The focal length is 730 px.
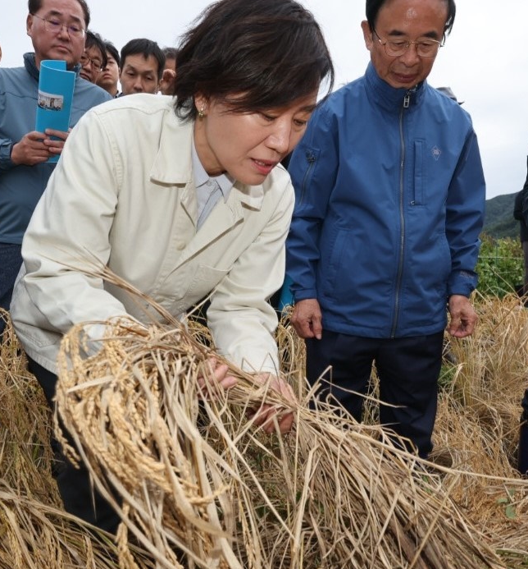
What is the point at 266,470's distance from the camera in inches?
67.9

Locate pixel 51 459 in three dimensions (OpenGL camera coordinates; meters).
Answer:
(-0.60, -0.49, -2.05)

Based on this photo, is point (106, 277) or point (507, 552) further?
point (507, 552)

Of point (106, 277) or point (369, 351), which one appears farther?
point (369, 351)

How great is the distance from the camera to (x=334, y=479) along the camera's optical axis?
1.29 m

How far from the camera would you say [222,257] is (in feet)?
5.44

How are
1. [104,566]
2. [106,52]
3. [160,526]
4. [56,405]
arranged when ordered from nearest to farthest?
[160,526] → [56,405] → [104,566] → [106,52]

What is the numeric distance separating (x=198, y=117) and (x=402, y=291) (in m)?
0.98

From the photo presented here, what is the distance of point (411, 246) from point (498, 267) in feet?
17.4

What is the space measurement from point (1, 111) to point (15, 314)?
1532 millimetres

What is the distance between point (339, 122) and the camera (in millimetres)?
2250

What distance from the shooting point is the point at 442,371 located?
3694 millimetres

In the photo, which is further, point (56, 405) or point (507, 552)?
point (507, 552)

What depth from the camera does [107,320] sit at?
1.14 m

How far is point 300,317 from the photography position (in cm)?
227

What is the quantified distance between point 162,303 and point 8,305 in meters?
1.40

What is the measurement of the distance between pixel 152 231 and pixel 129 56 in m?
2.36

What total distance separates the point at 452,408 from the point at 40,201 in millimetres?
2423

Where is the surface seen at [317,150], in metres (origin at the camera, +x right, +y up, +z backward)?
(0.17, 0.42, -2.26)

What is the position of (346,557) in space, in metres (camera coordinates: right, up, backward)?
(0.15, -0.49, -1.30)

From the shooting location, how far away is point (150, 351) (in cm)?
111

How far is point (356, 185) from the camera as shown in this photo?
2.20 m

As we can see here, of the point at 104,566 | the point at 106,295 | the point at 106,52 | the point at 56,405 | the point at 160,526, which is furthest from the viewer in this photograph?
the point at 106,52
